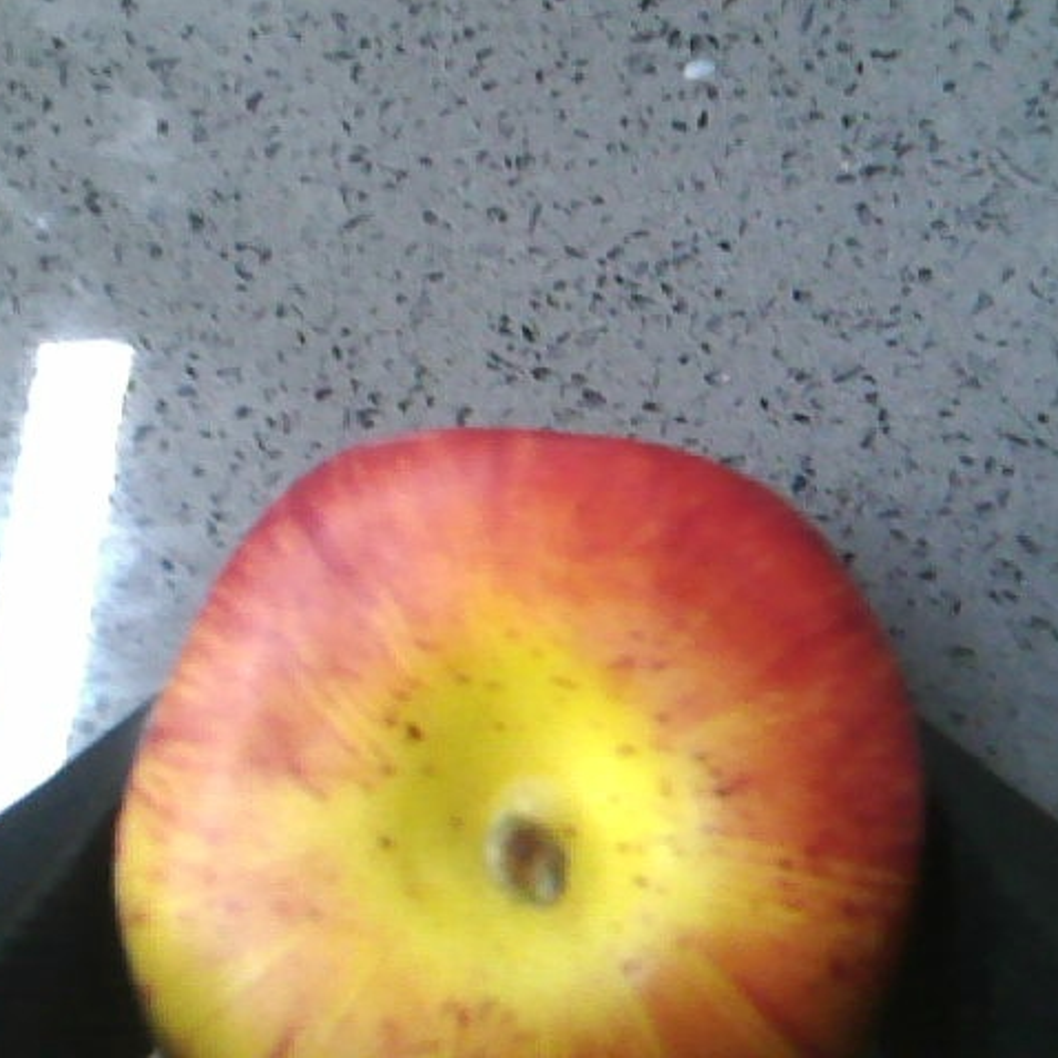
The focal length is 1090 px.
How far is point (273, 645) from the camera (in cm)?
8.4
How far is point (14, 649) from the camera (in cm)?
15.0
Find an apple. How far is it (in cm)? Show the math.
Position in the image: (525, 771)
Endpoints: (142, 742), (917, 742)
Apparent size = 917 - 142 = 775 px
Physical size ≈ 5.9 cm
Depth = focal length * physical size / apparent size = 1090 * 5.9 / 775 = 8.3 cm
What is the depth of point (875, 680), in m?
0.08
